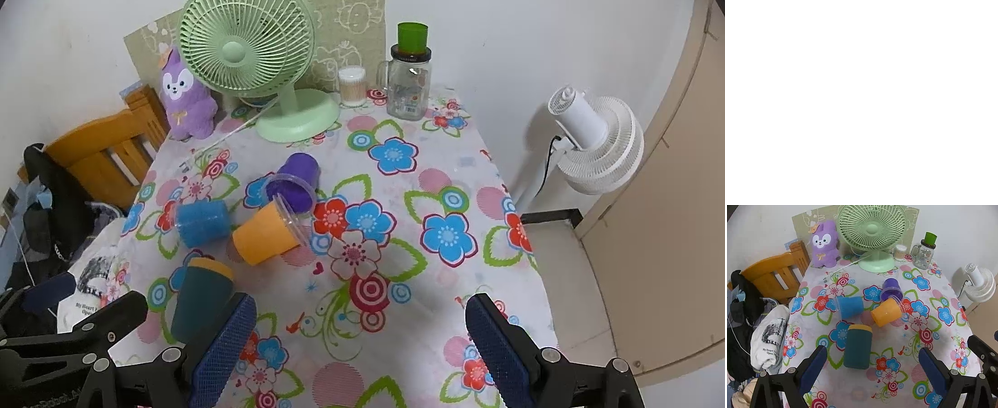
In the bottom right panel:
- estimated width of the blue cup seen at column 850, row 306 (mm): 79
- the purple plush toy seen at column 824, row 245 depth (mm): 405
